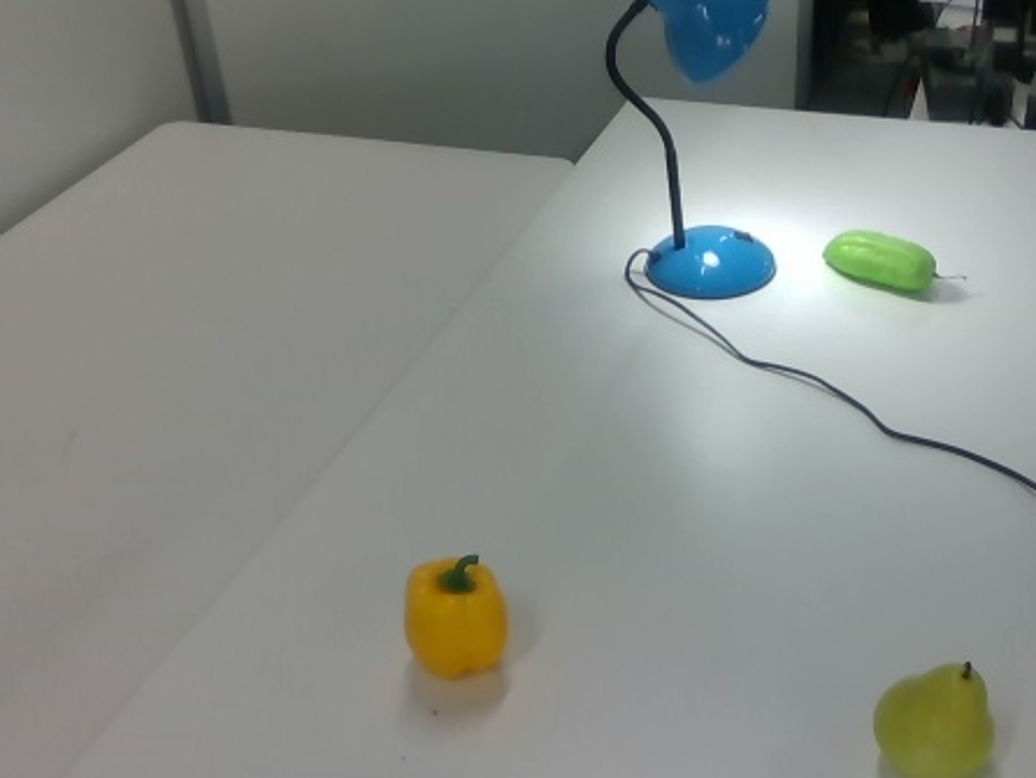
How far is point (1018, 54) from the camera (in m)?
1.108
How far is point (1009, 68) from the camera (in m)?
1.112
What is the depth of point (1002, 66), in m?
1.113
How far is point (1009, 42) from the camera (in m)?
1.100
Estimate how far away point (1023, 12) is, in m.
1.085
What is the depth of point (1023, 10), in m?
1.085
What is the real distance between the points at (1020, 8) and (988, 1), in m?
0.030
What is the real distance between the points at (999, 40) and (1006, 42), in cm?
0.6
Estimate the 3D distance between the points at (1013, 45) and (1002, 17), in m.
0.032
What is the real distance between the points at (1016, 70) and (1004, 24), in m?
0.048
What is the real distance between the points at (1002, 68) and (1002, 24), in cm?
4.7
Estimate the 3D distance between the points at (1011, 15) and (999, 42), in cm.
3.5
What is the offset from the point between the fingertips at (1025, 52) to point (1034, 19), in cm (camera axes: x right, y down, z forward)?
1.5, -3.5, 2.6
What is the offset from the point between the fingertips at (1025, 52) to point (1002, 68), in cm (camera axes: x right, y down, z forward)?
-2.8, 2.3, -3.3
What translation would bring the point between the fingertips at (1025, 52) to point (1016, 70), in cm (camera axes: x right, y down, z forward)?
-1.8, 2.6, -3.8
